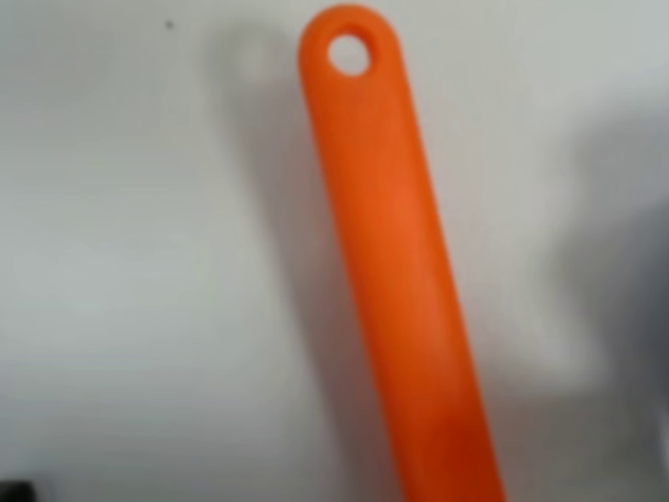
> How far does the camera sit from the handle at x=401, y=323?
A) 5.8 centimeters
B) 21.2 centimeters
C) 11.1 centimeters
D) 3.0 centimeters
C
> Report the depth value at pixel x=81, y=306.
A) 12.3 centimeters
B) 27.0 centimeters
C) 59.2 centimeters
A
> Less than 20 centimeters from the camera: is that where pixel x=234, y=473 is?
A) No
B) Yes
B
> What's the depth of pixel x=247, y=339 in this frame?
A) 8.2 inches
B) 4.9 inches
B
